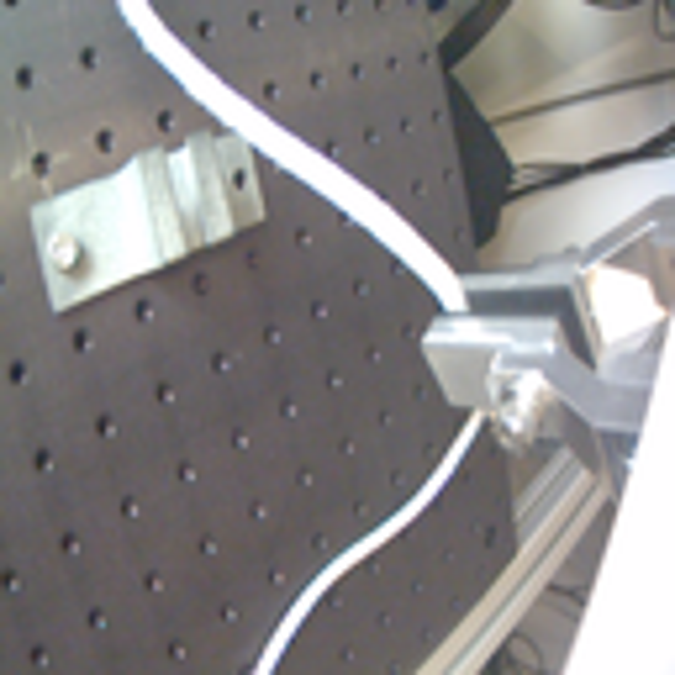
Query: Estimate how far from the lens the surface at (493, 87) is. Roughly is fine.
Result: Depth: 98 cm.
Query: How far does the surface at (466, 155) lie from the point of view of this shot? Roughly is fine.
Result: That's 87 cm.
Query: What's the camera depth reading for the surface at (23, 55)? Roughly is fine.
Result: About 17 cm.
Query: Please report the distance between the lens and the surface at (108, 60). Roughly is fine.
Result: Its depth is about 18 cm.
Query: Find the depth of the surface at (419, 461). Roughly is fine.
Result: Approximately 28 cm.
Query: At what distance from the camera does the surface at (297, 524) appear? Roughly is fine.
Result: The camera is 24 cm from the surface at (297, 524).
